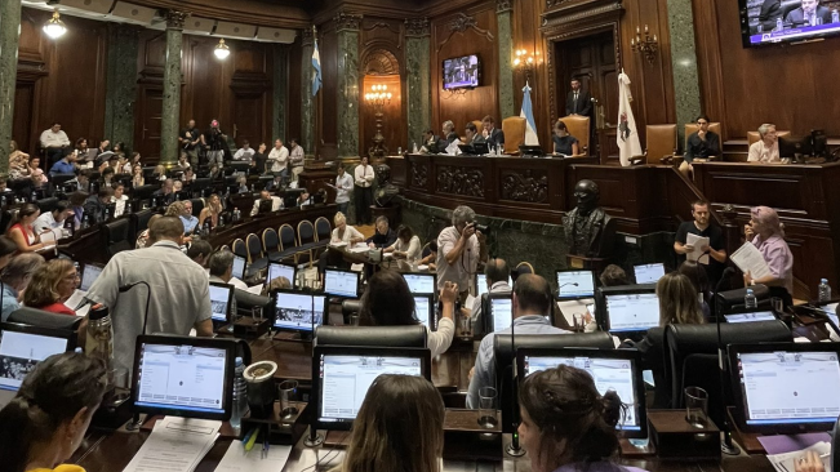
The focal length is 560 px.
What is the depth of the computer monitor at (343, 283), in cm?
503.9
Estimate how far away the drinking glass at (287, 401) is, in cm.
231.2
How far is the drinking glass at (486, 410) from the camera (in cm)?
221.3
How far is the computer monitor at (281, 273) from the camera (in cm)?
539.1
